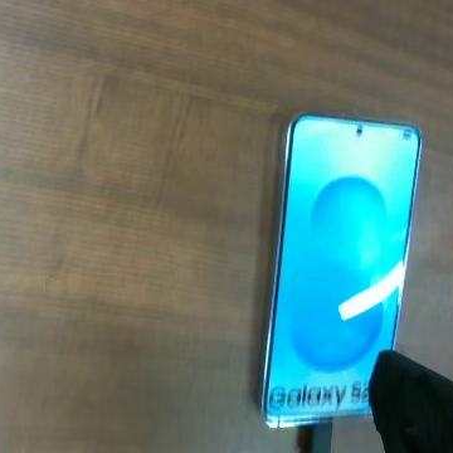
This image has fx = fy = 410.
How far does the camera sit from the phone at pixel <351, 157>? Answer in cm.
~19cm
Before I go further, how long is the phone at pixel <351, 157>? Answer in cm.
~15cm
